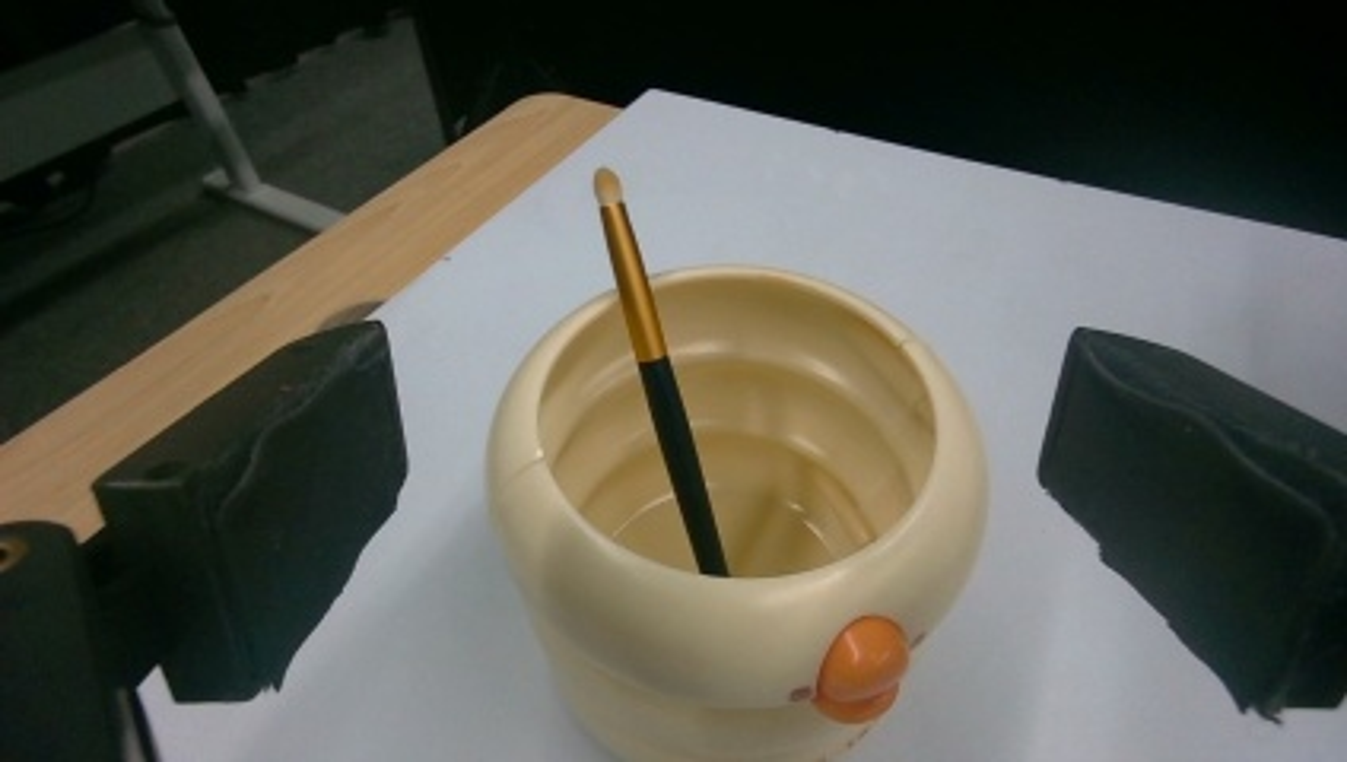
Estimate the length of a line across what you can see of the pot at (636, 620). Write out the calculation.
Actual size ≈ 9.2 cm
Edges: (494, 514), (986, 514)
Size in pixels = 986 - 494 = 492 px
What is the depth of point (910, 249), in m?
0.334
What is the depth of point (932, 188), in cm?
36.7
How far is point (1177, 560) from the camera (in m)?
0.071
